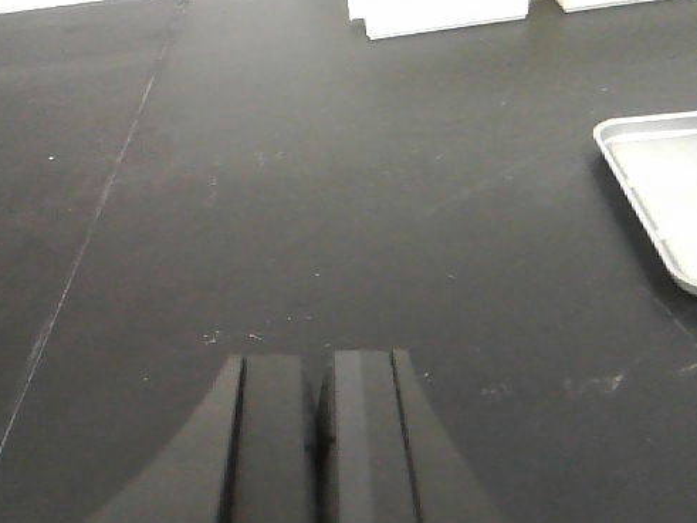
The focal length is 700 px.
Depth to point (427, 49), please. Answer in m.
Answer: 0.542 meters
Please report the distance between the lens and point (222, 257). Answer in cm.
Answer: 36.9 centimeters
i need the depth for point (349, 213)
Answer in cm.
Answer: 38.7 centimeters
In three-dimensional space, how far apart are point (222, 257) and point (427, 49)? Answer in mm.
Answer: 272 millimeters
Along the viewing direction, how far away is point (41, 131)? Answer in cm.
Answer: 51.7 centimeters
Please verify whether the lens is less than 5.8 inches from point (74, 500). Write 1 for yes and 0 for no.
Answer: 0
